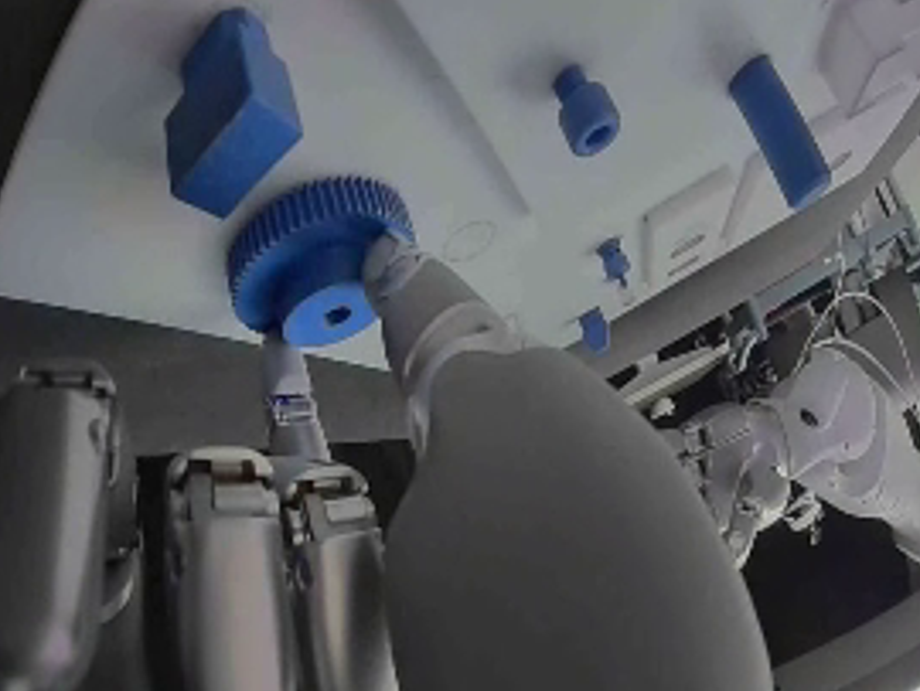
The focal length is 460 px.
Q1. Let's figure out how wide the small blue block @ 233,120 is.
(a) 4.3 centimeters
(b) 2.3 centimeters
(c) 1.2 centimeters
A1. b

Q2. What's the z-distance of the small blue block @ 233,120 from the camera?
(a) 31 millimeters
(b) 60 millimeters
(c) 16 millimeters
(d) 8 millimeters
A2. b

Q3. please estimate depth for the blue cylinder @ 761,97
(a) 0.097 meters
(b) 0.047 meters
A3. a

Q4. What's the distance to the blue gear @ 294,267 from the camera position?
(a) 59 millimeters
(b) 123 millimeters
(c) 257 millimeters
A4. b

